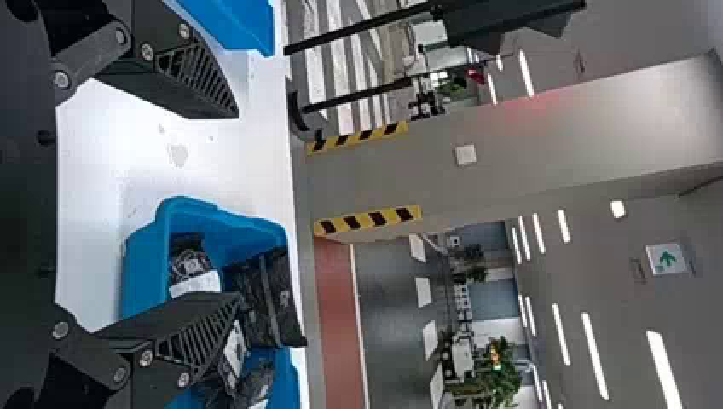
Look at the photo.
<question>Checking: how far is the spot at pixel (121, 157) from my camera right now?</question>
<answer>The camera is 15.5 in from the spot at pixel (121, 157).</answer>
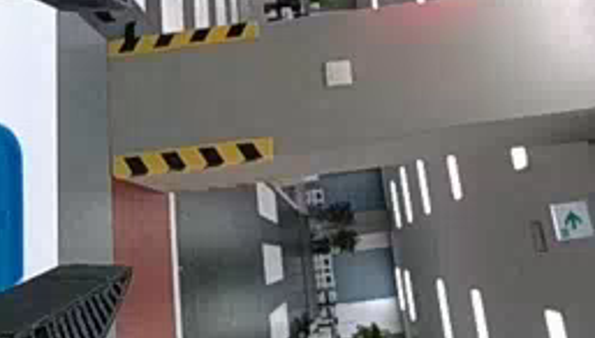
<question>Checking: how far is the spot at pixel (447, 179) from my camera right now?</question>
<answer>The camera is 268.6 in from the spot at pixel (447, 179).</answer>
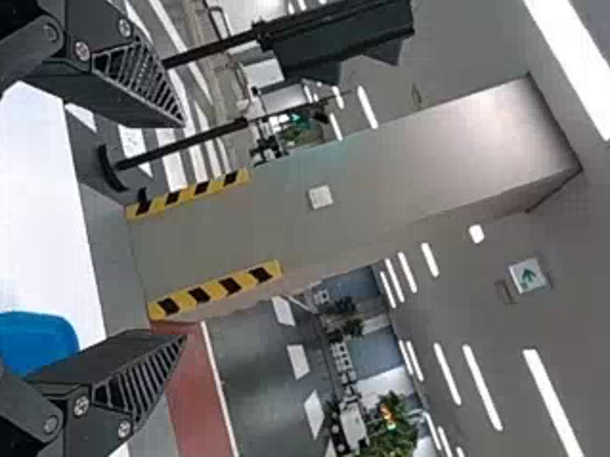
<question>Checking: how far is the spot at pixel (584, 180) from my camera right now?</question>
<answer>The camera is 93.6 in from the spot at pixel (584, 180).</answer>
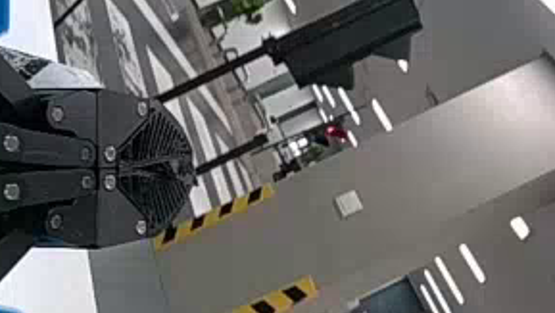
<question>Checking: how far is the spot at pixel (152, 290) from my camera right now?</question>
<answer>The camera is 92.0 in from the spot at pixel (152, 290).</answer>
